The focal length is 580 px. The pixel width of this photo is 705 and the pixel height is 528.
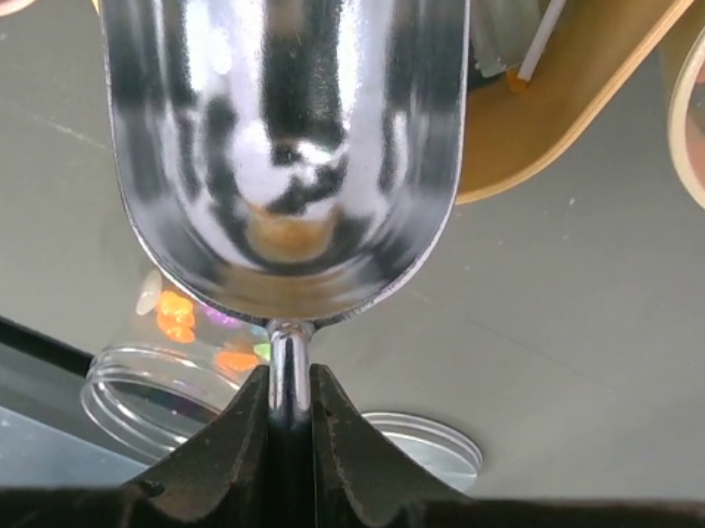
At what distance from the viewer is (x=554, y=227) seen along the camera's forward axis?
192 mm

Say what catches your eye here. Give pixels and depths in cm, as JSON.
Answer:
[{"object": "silver scoop", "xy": [278, 113], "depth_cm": 10.6}]

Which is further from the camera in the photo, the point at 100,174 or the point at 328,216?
the point at 100,174

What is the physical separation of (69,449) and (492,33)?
0.507 meters

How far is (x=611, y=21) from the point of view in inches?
4.51

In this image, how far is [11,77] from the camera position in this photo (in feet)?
0.634

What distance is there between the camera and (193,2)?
9.9cm

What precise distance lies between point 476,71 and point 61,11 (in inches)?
4.87

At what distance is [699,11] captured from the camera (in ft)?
0.329

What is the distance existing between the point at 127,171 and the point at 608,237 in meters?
0.150

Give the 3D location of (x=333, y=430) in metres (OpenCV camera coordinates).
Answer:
(-0.003, 0.028, 0.096)

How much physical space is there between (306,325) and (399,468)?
0.042 meters

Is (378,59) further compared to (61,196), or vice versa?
(61,196)

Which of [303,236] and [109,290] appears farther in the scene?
[109,290]

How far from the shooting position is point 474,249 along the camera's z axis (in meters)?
0.208

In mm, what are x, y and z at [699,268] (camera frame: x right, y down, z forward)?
(111, 2, 193)

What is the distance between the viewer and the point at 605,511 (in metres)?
0.034

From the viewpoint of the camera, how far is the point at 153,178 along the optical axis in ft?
0.360
